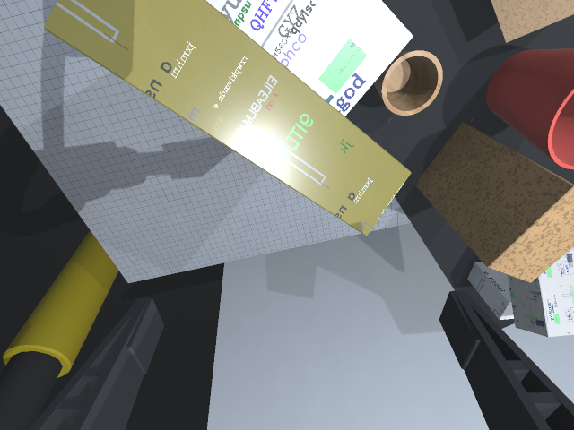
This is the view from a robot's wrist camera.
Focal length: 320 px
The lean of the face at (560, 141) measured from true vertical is 8 degrees.
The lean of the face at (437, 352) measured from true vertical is 0 degrees.
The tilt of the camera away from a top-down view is 35 degrees.
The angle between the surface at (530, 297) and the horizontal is 90 degrees.
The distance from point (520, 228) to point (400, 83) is 6.5 inches.
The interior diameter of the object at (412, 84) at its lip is 1.7 inches.
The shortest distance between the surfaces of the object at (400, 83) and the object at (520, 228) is 2.9 inches.
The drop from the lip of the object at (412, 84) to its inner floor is 1.6 inches.
